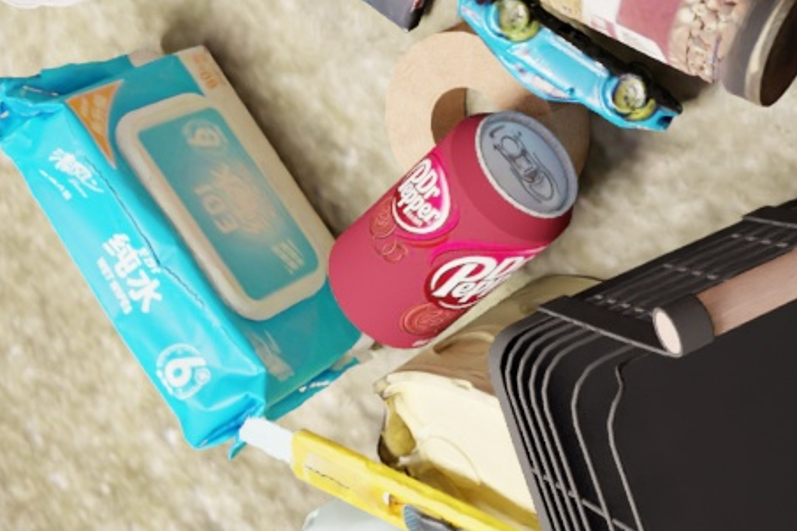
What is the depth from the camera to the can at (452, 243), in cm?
69.7
